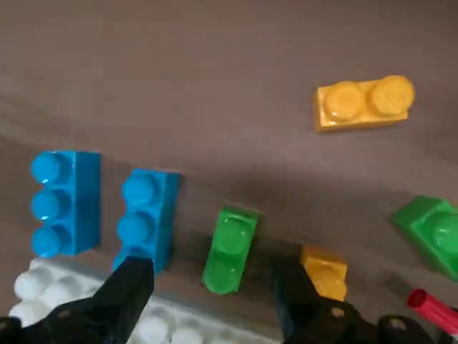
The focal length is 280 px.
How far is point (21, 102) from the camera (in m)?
0.29
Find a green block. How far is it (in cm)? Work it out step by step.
Pixel: (229, 251)
Endpoints: (210, 245), (247, 256)
Apparent span = sqrt((247 - 210)^2 + (256 - 245)^2) = 39 px
Real span: about 3.0 cm
Distance = focal length * real span / apparent span = 280 * 3.0 / 39 = 21.5 cm
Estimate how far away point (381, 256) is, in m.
0.24
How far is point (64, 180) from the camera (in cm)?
24.2
